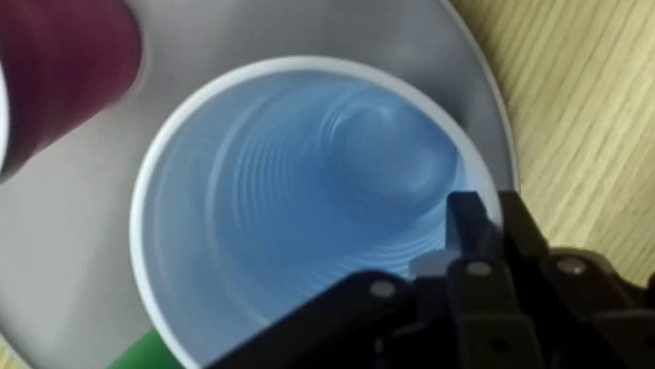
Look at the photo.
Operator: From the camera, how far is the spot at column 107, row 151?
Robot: 12.6 inches
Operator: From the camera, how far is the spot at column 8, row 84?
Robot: 7.4 inches
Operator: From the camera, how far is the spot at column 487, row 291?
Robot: 4.7 inches
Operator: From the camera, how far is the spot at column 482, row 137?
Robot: 11.0 inches
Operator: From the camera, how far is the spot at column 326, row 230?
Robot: 10.0 inches
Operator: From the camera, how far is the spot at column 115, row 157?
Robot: 12.6 inches
